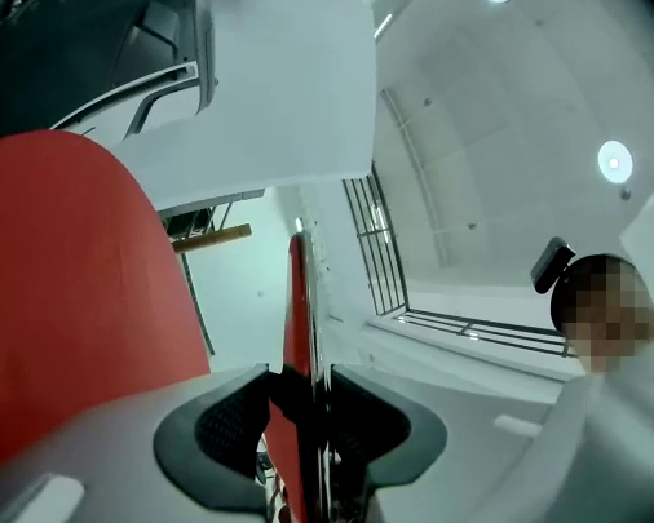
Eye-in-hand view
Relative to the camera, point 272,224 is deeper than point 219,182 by 2938mm.
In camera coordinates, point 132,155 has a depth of 653mm.
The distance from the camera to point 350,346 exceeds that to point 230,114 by 2464mm.
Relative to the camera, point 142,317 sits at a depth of 350mm.
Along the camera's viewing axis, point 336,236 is 3147mm out.
